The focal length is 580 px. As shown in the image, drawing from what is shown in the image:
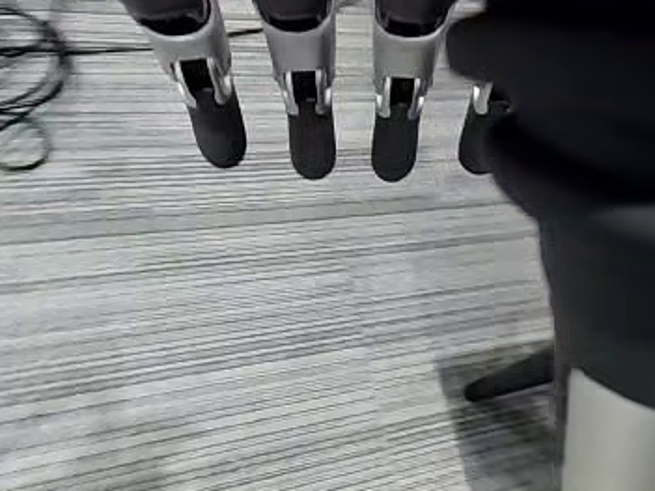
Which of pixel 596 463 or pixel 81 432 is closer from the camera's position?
pixel 596 463

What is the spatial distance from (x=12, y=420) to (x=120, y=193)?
0.258 meters

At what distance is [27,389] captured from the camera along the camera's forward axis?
598 millimetres

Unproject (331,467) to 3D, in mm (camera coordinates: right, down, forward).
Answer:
(5, 236, 613)

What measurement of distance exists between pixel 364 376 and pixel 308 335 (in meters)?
0.079

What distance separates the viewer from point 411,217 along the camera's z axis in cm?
75.4

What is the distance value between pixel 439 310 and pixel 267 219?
0.236m

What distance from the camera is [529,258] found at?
77.2 centimetres

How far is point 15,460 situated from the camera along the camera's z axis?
0.573 metres

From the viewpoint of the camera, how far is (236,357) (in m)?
0.642

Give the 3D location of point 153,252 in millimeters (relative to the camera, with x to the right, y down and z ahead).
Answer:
(-188, 9, 673)

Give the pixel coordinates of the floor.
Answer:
(150, 359)

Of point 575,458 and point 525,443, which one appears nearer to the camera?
point 575,458

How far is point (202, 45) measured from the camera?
0.458 feet

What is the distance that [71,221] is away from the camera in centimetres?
67.0

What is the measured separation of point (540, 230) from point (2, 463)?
0.625 m

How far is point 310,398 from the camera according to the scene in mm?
638

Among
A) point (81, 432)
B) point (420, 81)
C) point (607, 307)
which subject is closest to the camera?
point (607, 307)
